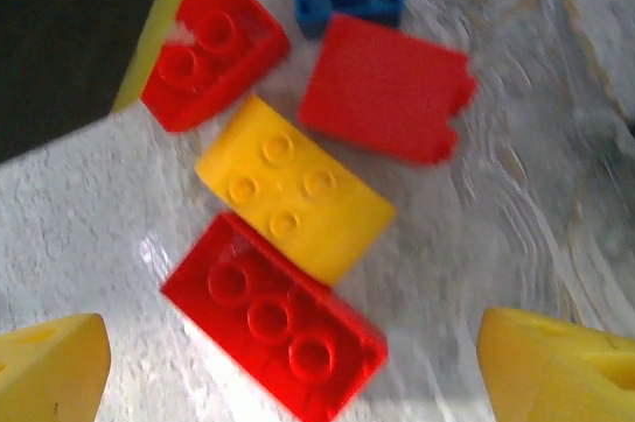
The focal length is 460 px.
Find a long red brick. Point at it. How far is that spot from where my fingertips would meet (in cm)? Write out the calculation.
Where the fingertips would meet: at (293, 332), depth ≈ 9.3 cm
Long red brick: at (277, 317), depth ≈ 13.7 cm
Ahead = object depth - fingertip depth = 13.7 - 9.3 = 4.4 cm
Right of the fingertips ≈ -0.5 cm
Down from the fingertips ≈ 1.2 cm
Total distance = sqrt(ahead^2 + right^2 + down^2) = sqrt(4.4^2 + (-0.5)^2 + 1.2^2) = 4.6 cm
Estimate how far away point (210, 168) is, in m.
0.145
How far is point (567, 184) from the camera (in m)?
0.141
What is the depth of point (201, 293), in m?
0.138
